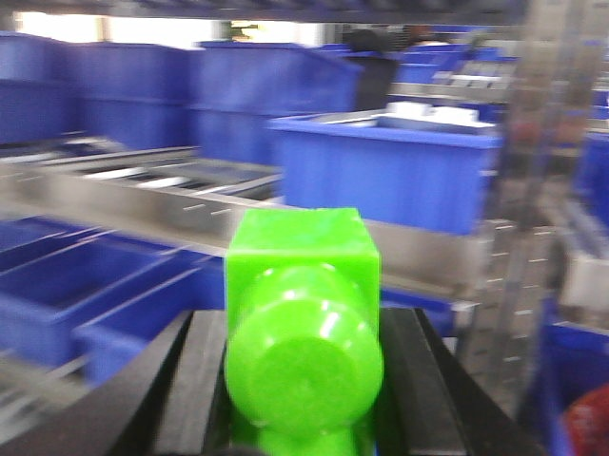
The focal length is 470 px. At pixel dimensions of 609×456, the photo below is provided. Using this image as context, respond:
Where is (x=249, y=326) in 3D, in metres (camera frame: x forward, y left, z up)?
(0.087, 0.008, -0.022)

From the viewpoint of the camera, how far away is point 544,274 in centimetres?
73.0

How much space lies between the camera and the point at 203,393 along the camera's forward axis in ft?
0.28

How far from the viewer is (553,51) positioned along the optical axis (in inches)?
26.98

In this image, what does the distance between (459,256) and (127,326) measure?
30.95 inches

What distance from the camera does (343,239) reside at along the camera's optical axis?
10.5cm

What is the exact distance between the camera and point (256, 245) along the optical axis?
0.333 ft

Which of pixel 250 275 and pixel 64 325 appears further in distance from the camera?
pixel 64 325

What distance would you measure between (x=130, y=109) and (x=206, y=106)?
230 mm

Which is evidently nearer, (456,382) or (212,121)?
(456,382)

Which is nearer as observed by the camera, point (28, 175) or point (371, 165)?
point (371, 165)

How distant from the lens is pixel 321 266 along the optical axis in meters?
0.10

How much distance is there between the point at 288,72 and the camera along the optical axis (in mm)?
1157

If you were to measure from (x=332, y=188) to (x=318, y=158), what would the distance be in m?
0.06

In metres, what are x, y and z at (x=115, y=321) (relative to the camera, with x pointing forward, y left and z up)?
(1.090, 0.407, -0.267)

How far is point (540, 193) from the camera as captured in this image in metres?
0.69

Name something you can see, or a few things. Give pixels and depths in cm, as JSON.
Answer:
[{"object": "green block", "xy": [303, 313], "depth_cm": 8.6}]

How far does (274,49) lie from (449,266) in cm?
65.9
